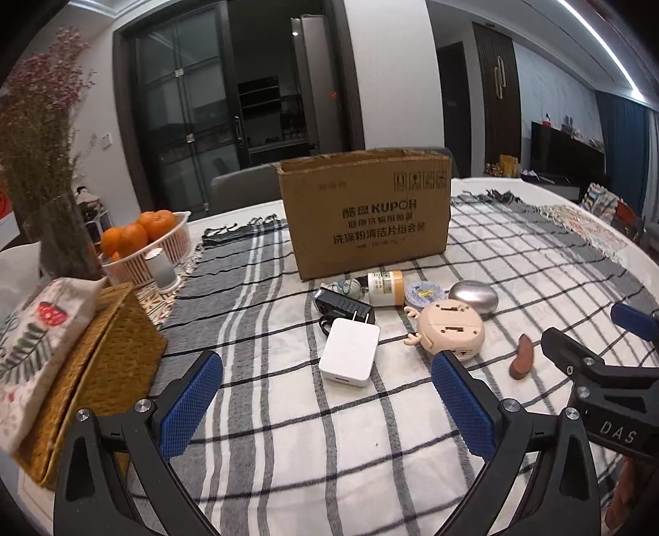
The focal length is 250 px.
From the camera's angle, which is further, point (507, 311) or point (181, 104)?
point (181, 104)

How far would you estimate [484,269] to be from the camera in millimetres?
322

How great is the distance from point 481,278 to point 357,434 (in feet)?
0.87

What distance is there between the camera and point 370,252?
342mm

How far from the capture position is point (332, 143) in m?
1.57

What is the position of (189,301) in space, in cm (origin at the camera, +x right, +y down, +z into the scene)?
(-21.1, 3.2, 34.9)

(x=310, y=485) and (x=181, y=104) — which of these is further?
(x=181, y=104)

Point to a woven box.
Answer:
(103, 363)

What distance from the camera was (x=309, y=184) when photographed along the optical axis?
0.28 m

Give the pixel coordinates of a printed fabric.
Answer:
(37, 342)

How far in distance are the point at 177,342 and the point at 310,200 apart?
0.24 meters

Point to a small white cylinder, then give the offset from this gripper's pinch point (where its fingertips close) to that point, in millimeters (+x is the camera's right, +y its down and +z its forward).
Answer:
[158, 264], offset (-282, -62, 227)

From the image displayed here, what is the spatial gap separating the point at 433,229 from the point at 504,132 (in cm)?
303.5

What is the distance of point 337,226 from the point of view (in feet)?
1.02

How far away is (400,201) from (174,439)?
1.061ft

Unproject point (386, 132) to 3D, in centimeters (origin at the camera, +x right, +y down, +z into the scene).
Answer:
(37.5, -93.2, 137.0)

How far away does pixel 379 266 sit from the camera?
0.36 m

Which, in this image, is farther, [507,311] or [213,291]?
[213,291]

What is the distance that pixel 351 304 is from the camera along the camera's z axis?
0.26 metres

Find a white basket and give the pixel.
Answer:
[164, 243]

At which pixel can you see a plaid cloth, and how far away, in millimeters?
(370, 433), 171 millimeters

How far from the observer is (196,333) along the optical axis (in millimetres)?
289
